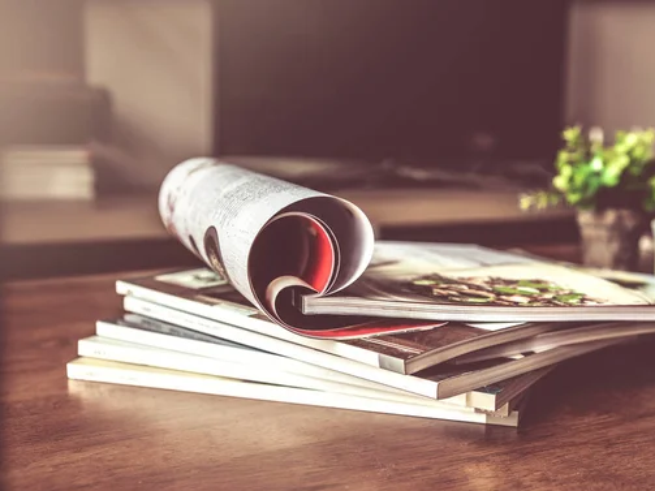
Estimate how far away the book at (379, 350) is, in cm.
55.0
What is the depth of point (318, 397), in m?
0.593
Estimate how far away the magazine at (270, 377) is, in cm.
59.3
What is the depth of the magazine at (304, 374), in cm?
58.8
